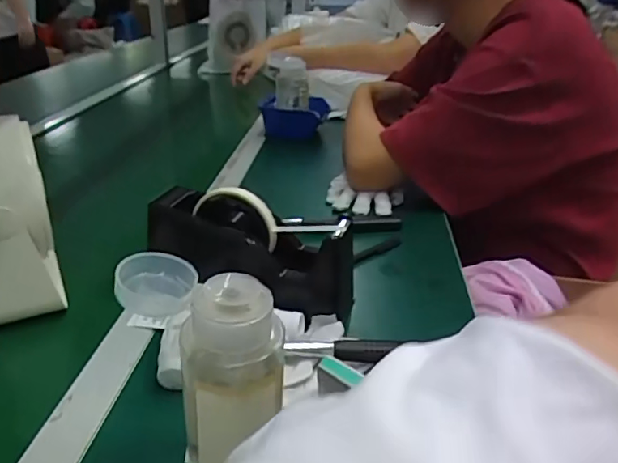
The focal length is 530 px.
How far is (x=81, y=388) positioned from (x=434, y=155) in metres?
0.482

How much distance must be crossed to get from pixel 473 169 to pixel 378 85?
27.9 centimetres

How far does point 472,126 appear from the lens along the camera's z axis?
2.153ft

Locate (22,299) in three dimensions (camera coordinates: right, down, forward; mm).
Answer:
(-256, 61, 459)

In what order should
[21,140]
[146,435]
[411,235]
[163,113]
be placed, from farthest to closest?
[163,113], [411,235], [21,140], [146,435]

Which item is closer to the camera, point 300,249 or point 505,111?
point 300,249

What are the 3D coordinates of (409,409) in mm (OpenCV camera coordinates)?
(23, 41, 122)

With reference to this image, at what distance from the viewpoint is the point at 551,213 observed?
775mm

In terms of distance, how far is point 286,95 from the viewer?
0.949 m

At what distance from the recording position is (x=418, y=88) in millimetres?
913

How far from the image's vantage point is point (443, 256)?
0.619 m

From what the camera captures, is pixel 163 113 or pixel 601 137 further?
pixel 163 113

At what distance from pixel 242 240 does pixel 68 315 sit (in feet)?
0.622

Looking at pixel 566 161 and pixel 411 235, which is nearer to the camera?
pixel 411 235

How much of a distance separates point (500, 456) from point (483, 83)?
0.604 m

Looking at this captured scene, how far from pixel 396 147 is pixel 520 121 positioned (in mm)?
156

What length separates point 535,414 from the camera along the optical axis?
116mm

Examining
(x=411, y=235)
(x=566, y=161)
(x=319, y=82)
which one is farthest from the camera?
(x=319, y=82)

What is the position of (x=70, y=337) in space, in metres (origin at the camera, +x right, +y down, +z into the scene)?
(-0.234, 0.104, 0.505)

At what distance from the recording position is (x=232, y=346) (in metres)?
0.279

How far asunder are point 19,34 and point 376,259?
6.922 ft

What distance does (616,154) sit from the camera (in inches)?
29.79

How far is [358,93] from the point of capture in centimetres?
91.9
